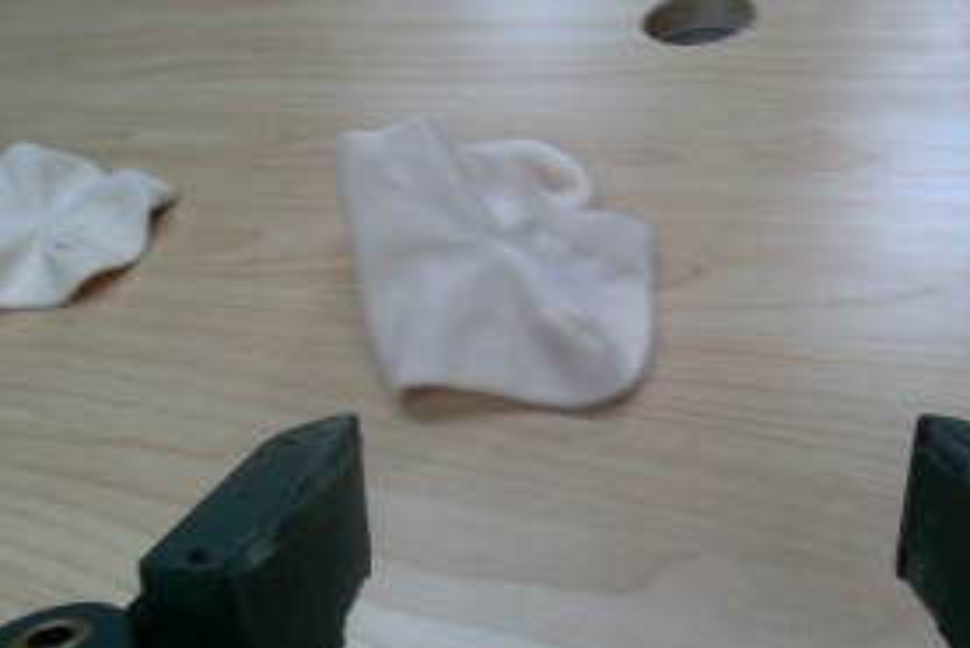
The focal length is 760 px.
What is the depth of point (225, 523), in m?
0.07
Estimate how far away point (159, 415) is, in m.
0.23
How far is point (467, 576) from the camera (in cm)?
18.2
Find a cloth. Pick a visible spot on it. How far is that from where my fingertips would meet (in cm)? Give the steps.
Where the fingertips would meet: pixel (633, 464), depth ≈ 11.2 cm
Cloth: pixel (506, 271), depth ≈ 22.7 cm
Ahead = object depth − fingertip depth = 22.7 − 11.2 = 11.5 cm
Right of the fingertips ≈ -2.9 cm
Down from the fingertips ≈ -5.1 cm
Distance = √(ahead² + right² + down²) = √(11.5² + (-2.9)² + (-5.1)²) = 12.9 cm
